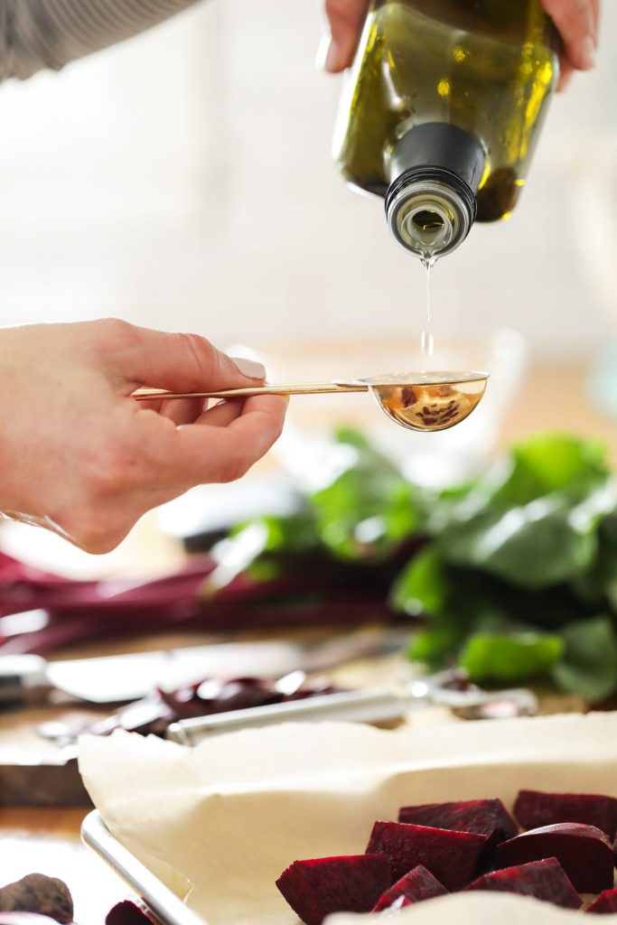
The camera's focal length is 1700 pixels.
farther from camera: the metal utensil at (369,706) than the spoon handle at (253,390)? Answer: Yes
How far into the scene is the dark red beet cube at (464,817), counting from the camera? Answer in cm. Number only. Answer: 62.2
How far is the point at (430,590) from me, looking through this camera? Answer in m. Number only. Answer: 0.899
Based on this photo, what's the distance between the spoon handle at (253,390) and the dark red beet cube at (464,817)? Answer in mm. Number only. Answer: 175
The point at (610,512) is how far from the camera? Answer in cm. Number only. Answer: 85.7
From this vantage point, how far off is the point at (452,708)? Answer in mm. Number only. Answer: 795
